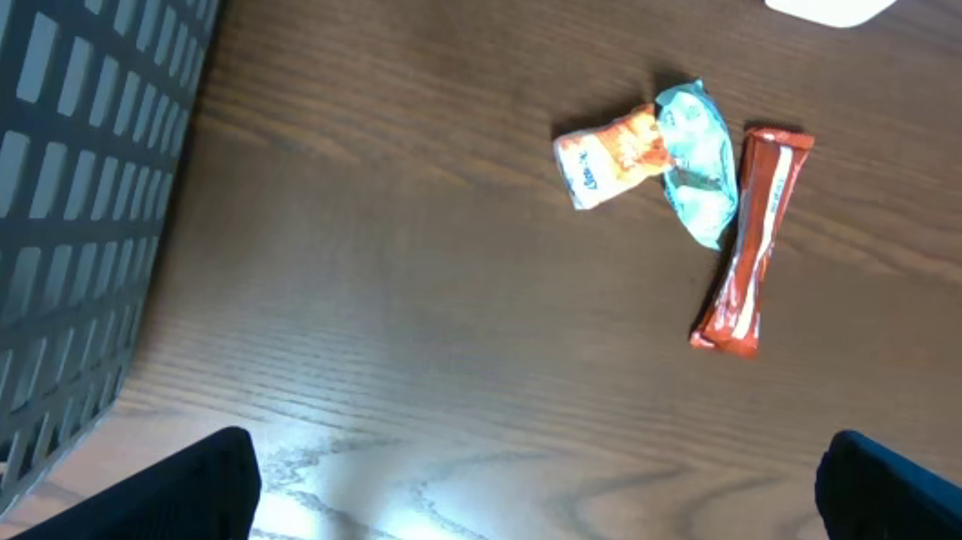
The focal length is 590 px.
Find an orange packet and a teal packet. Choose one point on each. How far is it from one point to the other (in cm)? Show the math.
Orange packet: at (611, 155), depth ≈ 40.1 cm
Teal packet: at (701, 175), depth ≈ 41.0 cm
Offset across the image ≈ 6.4 cm
Depth offset = 41.0 − 40.1 = 0.9 cm
Distance = √(offset across the image² + depth offset²) = √(6.4² + 0.9²) = 6.5 cm
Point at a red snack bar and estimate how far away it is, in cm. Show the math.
Location: (777, 148)
Edge pixels: (722, 350), (782, 129)
Span in pixels = √((782 − 722)² + (350 − 129)²) = 229 px
True span ≈ 17.4 cm
Distance from the camera = focal length × true span ÷ span in pixels = 590 × 17.4 ÷ 229 = 44.8 cm
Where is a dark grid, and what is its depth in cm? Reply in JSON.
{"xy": [50, 266], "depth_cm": 21.4}
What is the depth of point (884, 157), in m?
0.492
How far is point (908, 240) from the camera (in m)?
0.500
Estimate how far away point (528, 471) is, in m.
0.432
